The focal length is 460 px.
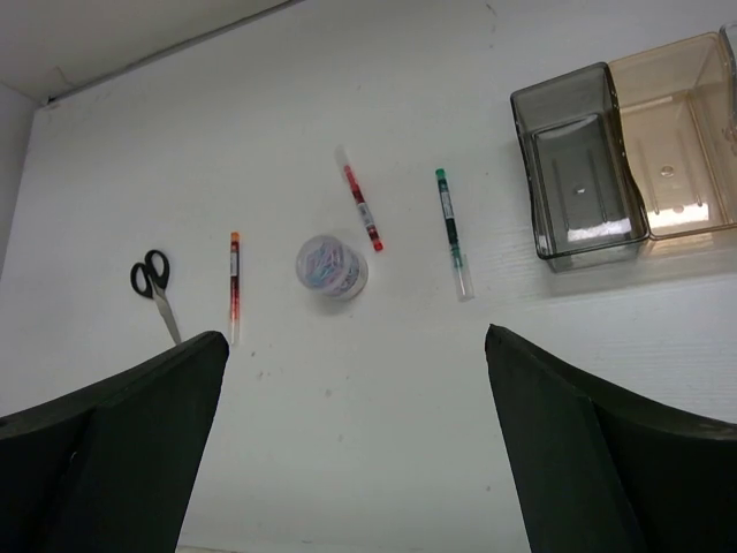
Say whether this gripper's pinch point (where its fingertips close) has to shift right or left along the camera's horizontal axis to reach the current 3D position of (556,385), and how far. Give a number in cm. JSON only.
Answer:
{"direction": "right", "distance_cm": 4.4}

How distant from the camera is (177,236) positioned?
611 mm

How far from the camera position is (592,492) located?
7.9 cm

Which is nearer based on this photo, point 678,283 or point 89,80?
point 678,283

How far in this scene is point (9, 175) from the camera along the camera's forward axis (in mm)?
816

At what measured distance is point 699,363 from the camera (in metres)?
0.355

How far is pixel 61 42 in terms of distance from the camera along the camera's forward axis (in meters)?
0.737

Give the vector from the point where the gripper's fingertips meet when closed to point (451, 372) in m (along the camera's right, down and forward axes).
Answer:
(0.082, 0.068, 0.280)

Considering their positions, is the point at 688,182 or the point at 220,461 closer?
the point at 688,182

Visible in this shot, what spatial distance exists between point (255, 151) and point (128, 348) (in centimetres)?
30.9

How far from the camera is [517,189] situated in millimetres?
448

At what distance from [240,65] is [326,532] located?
609mm

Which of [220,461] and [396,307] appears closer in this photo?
[396,307]

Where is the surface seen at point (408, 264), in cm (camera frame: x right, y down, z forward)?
(3.9, -1.6, 47.2)

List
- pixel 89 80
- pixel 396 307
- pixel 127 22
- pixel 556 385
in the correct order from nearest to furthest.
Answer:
1. pixel 556 385
2. pixel 396 307
3. pixel 127 22
4. pixel 89 80

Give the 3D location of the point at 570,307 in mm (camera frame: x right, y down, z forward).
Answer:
(177, 24, 403)

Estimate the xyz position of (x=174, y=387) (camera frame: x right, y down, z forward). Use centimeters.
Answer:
(-4.9, 2.7, 11.2)

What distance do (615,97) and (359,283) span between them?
28.1 cm

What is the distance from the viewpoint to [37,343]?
67.3 cm

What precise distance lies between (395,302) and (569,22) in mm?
341

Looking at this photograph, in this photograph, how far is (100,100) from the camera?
0.766 m

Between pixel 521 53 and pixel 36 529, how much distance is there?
0.539 m

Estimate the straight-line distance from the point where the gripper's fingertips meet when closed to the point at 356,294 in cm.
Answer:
33.8

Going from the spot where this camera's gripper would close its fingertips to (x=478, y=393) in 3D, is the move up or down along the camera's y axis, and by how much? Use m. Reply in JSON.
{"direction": "down", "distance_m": 0.084}

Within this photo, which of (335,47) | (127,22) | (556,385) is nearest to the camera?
(556,385)

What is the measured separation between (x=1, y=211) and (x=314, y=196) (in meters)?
0.642

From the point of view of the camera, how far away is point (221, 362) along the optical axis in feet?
0.490
